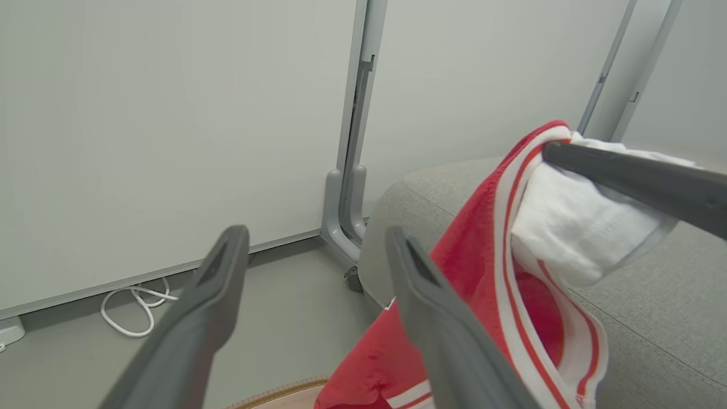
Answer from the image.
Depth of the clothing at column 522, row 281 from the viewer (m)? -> roughly 0.18 meters
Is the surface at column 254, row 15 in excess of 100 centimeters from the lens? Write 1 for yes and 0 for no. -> 0
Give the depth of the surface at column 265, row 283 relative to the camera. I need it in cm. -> roughly 84 centimeters
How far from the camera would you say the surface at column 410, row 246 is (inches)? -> roughly 3 inches
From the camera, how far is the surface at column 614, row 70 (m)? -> roughly 1.40 meters
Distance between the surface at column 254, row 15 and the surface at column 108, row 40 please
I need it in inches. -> roughly 9 inches
